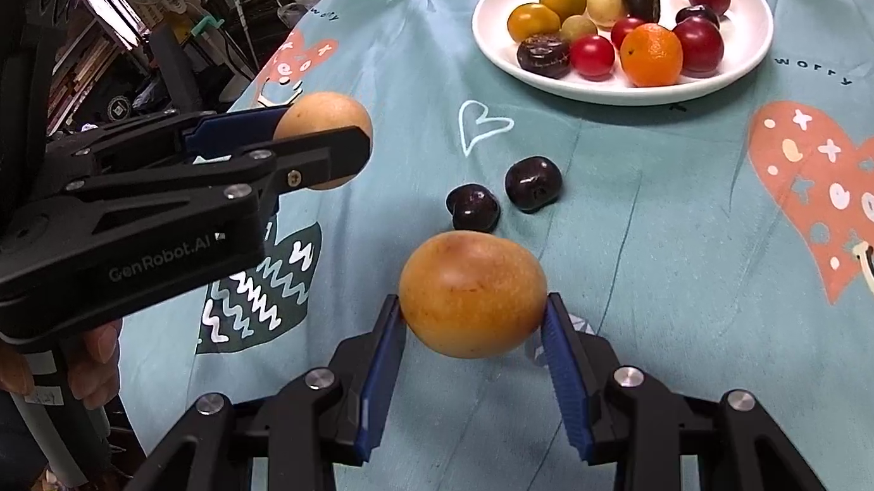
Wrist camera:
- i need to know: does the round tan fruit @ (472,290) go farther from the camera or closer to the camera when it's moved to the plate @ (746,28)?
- Farther
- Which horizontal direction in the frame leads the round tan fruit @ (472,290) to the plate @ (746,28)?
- Right
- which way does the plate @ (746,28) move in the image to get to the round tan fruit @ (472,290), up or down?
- Down
